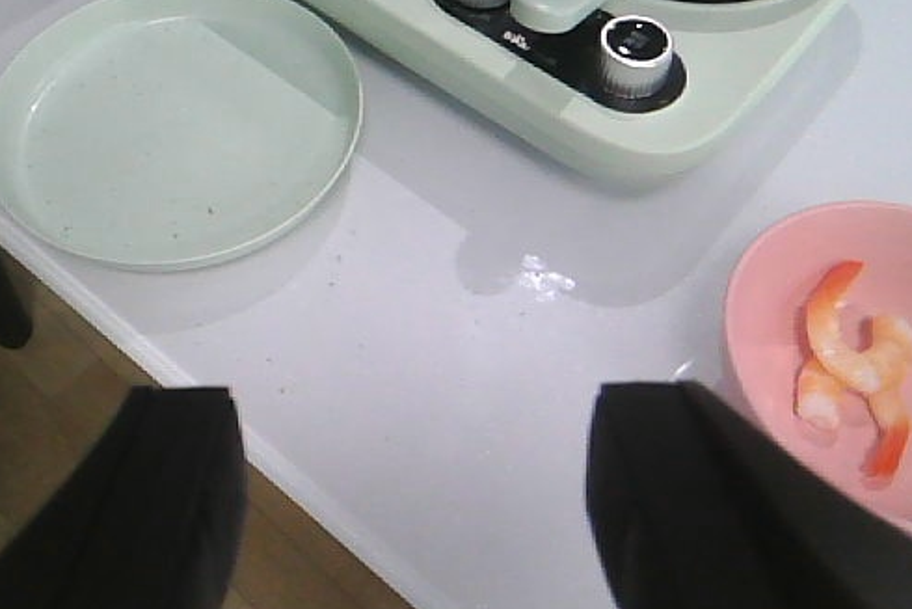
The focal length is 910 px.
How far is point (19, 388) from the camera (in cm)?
129.7
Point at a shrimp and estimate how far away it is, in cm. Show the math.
Location: (849, 365)
Edges: (830, 269), (847, 386)
Size in the image = √((847 - 830)² + (386 - 269)²) = 118 px
Actual size ≈ 4.9 cm
Depth = focal length · actual size / size in the image = 910 · 4.9 / 118 = 37.8 cm
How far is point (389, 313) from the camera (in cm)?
41.3
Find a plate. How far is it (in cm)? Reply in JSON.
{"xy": [179, 120], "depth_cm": 47.4}
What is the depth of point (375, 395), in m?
0.389
